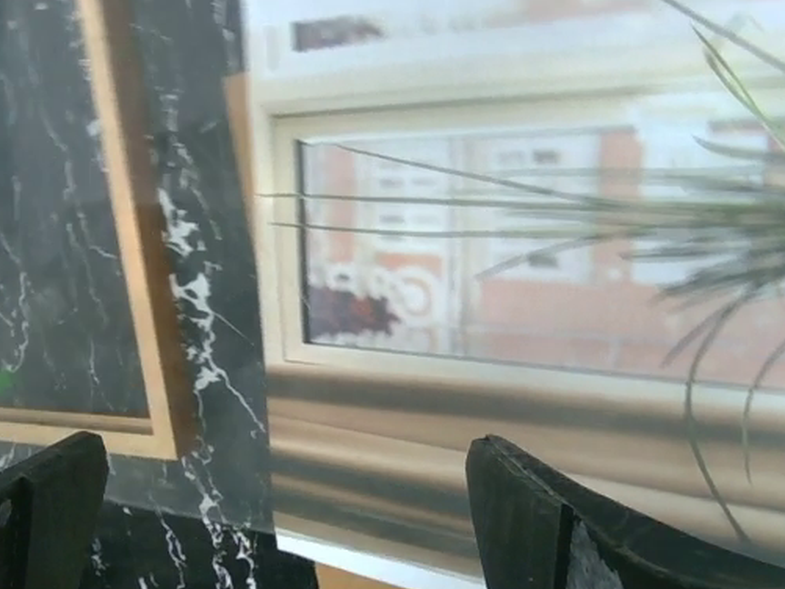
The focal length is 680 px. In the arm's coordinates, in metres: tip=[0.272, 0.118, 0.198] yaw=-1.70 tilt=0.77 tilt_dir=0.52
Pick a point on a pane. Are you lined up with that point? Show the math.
Pane: pixel (456, 271)
Spot straight below the gripper: (502, 308)
Offset right in the image ~ -0.022 m
Offset up in the image ~ 0.015 m
Image right, in the arm's axes = (cos(yaw), sin(yaw)) = (cos(-1.70), sin(-1.70)) = (-0.129, -0.992)
Image up, in the arm's axes = (-sin(yaw), cos(yaw)) = (0.992, -0.129)
Move = offset right * image right + offset up * image up = -0.022 * (-0.129, -0.992) + 0.015 * (0.992, -0.129) = (0.018, 0.020) m
Goal = tip + move = (0.272, 0.118) + (0.018, 0.020) = (0.290, 0.138) m
Distance to move = sqrt(0.018**2 + 0.020**2) = 0.027 m
Lined up (within 0.02 m)? 0.027 >= 0.02, so no
